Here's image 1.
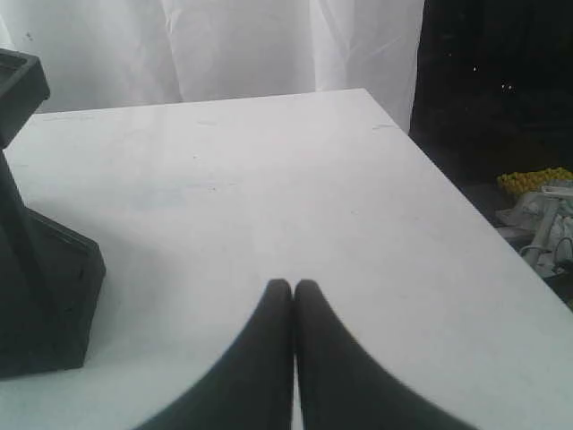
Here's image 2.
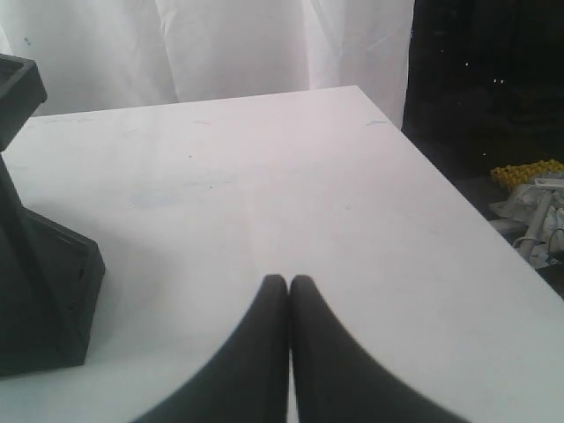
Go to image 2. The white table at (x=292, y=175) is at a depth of 49 cm.
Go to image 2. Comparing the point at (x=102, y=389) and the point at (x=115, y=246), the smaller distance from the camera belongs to the point at (x=102, y=389).
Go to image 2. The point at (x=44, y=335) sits 28 cm from the camera.
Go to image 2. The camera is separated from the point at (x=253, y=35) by 75 cm.
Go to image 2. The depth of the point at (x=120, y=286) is 36 cm.
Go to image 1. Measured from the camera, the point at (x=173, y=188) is 49 cm away.
